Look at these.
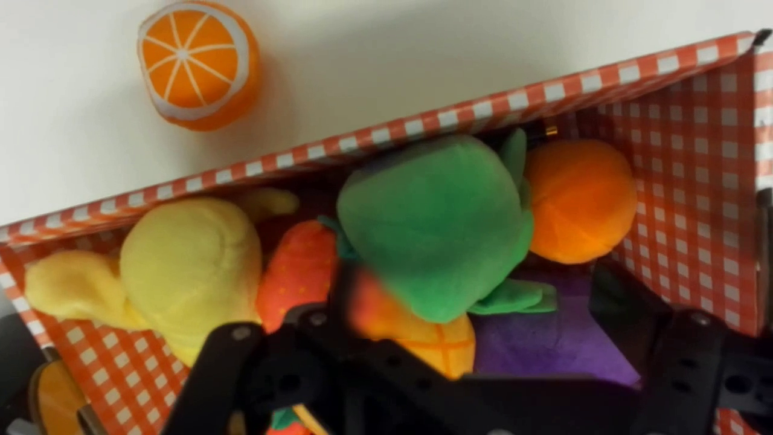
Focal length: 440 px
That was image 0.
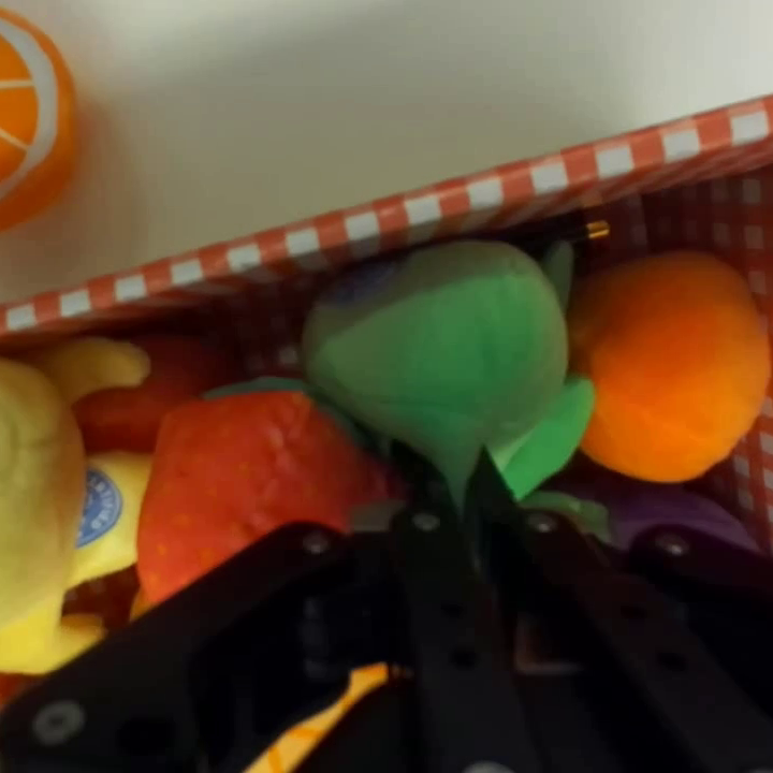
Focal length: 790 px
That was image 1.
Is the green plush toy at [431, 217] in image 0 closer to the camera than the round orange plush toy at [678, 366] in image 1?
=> Yes.
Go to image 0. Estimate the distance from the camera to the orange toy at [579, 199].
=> 18.1 cm.
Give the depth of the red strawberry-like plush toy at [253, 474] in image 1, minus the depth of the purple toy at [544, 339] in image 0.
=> -2.9 cm.
